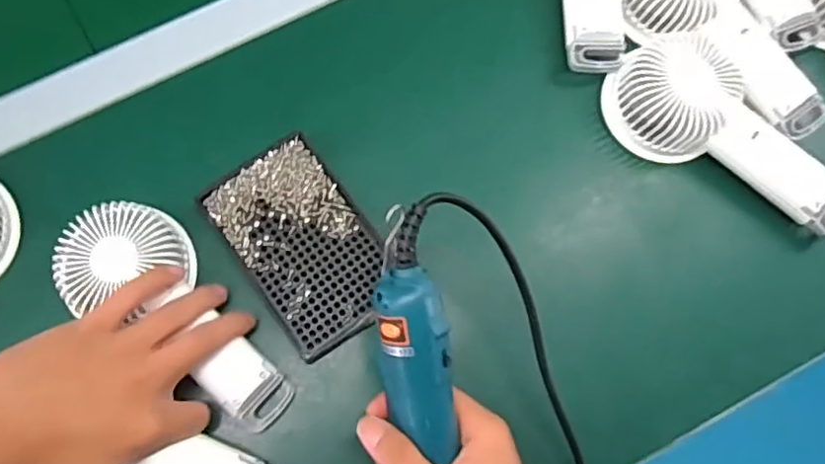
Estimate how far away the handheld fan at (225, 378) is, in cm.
40.5
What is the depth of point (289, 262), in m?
0.42
